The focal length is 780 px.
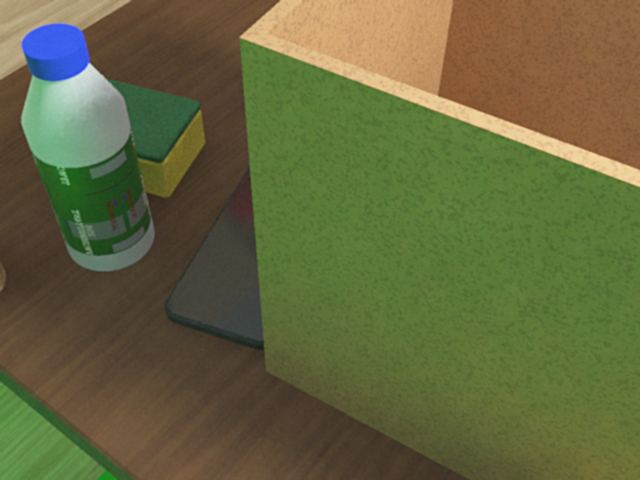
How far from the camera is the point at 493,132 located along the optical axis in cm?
23.6

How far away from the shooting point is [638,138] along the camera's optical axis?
43.7 centimetres

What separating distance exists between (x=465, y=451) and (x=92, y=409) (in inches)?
7.77

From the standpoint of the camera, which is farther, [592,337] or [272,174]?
[272,174]

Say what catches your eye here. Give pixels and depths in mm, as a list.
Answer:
- bottle (84, 152): 405 mm

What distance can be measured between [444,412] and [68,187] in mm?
231

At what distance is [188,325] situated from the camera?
1.471ft

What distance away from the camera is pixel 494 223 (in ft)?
0.860

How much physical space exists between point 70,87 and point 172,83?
0.701ft

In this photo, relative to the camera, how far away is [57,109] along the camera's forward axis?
0.391 metres

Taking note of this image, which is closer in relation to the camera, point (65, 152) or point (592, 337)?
point (592, 337)

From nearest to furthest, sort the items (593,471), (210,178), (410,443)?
(593,471), (410,443), (210,178)

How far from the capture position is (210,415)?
41.6 centimetres

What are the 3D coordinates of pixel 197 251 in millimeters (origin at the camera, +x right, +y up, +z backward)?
(-76, -7, -479)

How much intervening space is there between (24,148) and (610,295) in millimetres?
430

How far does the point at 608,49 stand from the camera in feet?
1.348

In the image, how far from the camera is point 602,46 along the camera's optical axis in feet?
1.350

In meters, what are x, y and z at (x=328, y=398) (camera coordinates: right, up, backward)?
(0.005, -0.085, -0.416)
